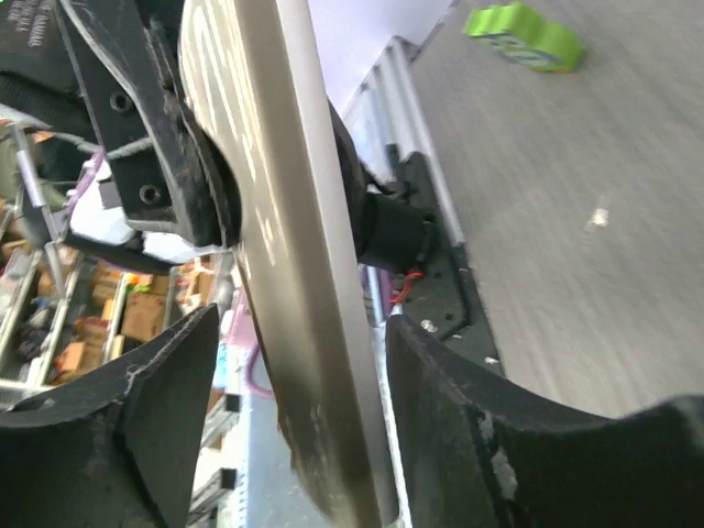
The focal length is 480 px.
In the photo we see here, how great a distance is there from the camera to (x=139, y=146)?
0.145 meters

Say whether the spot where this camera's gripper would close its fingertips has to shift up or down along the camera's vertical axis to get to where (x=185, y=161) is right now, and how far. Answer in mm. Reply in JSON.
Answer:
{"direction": "up", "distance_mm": 41}

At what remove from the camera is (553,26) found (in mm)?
323

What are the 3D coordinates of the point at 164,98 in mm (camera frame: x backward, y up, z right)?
(-107, 39, -44)

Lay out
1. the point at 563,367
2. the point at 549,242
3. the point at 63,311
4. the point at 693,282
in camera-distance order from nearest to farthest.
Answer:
the point at 693,282
the point at 563,367
the point at 549,242
the point at 63,311

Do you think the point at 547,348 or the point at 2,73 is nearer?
the point at 2,73

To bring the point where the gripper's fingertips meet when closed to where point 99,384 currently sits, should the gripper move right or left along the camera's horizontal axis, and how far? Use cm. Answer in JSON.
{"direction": "left", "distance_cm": 2.9}

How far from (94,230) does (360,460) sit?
0.425 meters

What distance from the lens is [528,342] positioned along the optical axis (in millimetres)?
319

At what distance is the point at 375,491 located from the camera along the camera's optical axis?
109 mm

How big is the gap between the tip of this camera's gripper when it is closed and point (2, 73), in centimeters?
18.3

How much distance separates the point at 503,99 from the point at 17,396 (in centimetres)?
365.4

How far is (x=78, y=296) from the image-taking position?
3.526 metres

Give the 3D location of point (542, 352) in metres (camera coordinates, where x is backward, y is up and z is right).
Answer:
(-0.309, -0.056, 0.118)

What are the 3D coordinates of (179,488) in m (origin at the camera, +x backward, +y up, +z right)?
(-0.095, -0.047, -0.036)

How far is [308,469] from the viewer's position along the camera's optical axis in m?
0.119

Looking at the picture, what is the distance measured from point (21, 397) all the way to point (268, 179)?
3.751m

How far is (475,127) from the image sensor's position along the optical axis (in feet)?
1.392

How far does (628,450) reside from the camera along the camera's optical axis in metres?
0.040

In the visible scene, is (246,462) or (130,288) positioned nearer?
(246,462)

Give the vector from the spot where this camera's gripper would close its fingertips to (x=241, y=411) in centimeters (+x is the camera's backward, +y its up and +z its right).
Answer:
(-60.6, -22.2, -16.4)

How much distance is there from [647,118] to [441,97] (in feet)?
0.743

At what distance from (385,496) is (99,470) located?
71 millimetres

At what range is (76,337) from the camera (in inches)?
131.49

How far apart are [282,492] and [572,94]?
50.6 cm

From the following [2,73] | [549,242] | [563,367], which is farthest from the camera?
[549,242]

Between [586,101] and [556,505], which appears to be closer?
[556,505]
